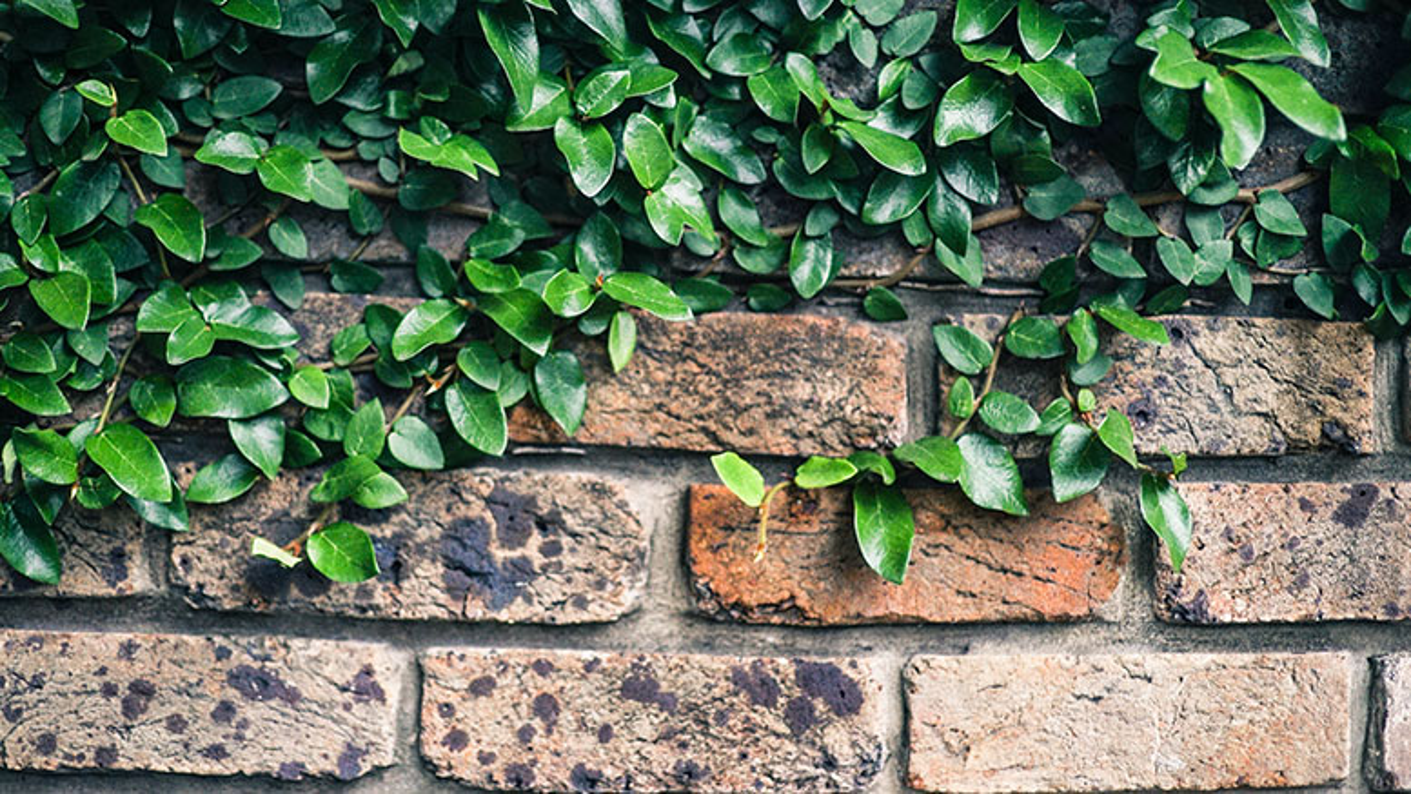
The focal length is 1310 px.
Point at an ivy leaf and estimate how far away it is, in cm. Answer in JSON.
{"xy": [883, 529], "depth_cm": 61.2}
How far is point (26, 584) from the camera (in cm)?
62.5
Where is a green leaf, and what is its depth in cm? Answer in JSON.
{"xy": [227, 389], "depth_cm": 60.9}
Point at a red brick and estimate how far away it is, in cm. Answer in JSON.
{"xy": [934, 580], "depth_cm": 63.1}
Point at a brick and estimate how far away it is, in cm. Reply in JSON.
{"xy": [433, 549], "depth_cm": 62.3}
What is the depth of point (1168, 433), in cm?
63.5
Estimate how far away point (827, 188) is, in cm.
62.0
